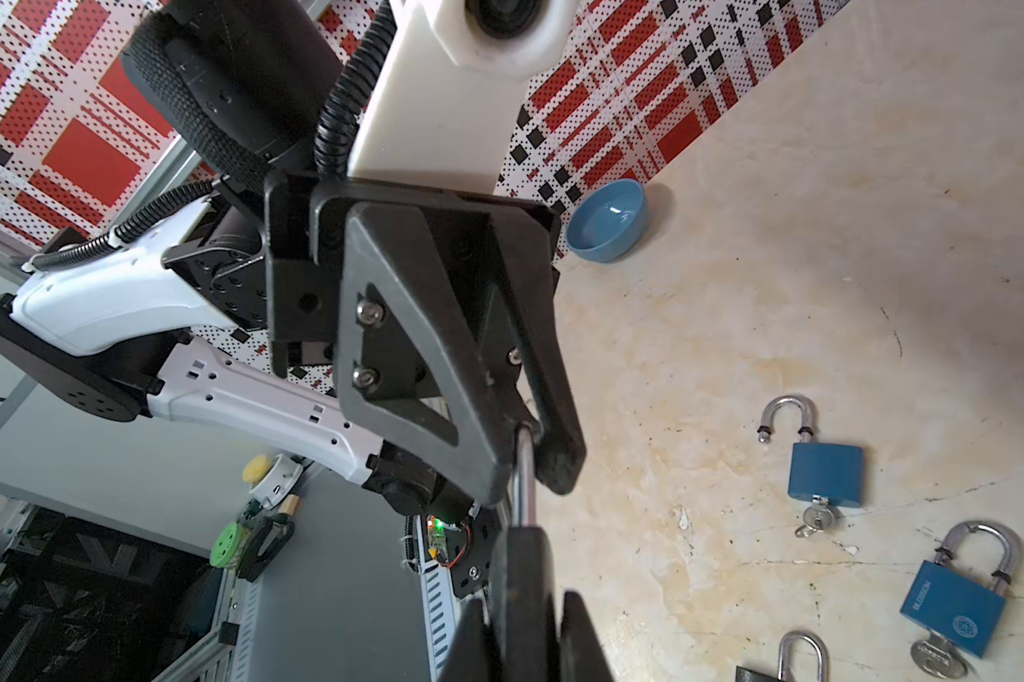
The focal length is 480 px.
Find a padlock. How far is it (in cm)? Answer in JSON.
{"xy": [955, 605], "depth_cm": 27.4}
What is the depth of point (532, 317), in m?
0.132
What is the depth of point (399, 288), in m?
0.123
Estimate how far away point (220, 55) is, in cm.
16.6
